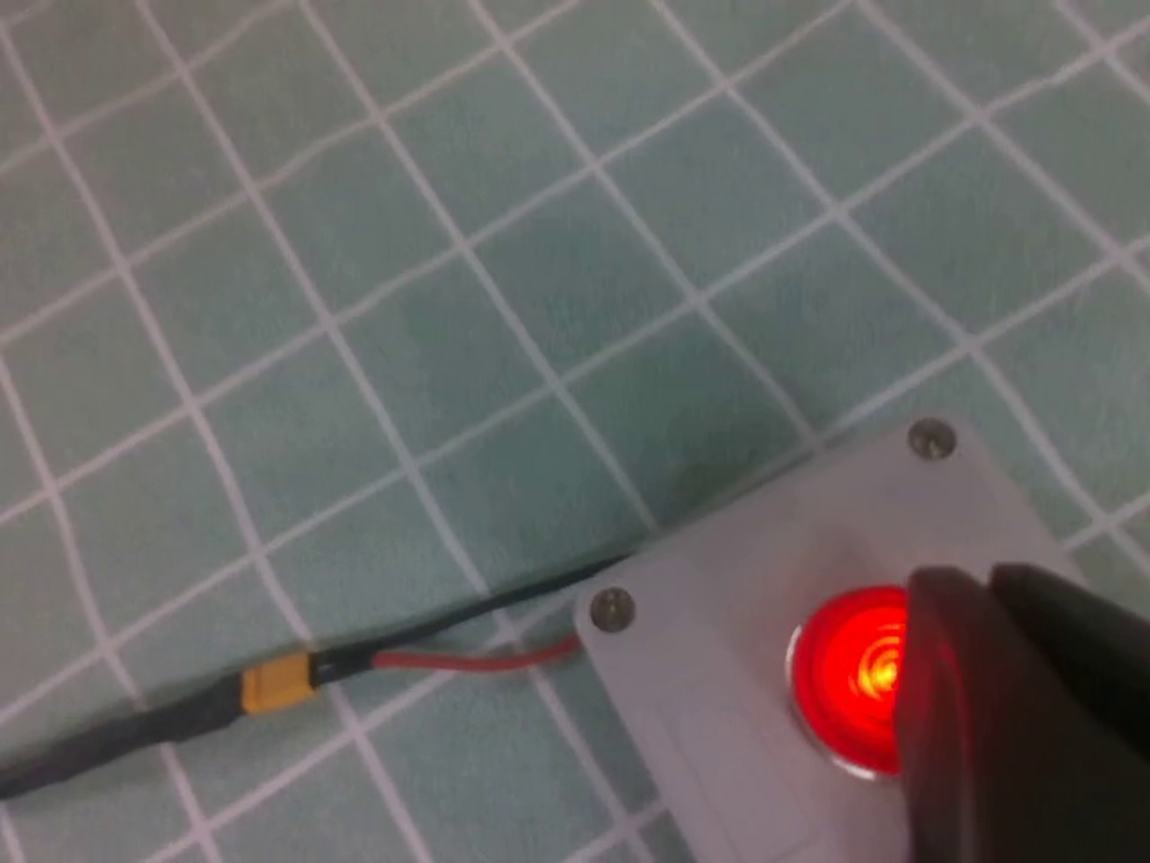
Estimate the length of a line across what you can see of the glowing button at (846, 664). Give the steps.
Real size ≈ 2.5 cm
Opposite edges: (846, 594), (846, 766)
Size in pixels = 766 - 594 = 172 px
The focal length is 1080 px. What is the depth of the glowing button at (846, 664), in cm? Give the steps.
Distance = focal length · real size / size in pixels = 1080 · 2.5 / 172 = 15.7 cm
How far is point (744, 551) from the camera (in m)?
0.179
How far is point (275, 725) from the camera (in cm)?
24.8
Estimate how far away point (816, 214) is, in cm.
26.8
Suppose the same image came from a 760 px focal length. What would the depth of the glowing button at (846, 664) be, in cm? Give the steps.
Distance = focal length · real size / size in pixels = 760 · 2.5 / 172 = 11.0 cm
